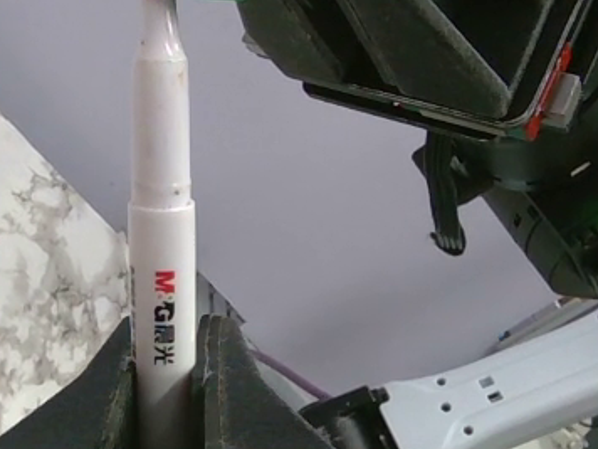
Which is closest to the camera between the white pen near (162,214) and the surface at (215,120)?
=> the white pen near (162,214)
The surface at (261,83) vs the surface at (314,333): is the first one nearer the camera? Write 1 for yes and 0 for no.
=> 1
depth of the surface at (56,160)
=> ~26.1 in
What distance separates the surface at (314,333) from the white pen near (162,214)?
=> ~28.4 in
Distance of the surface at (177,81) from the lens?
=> ~3.9 in
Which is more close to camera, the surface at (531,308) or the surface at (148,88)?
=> the surface at (148,88)
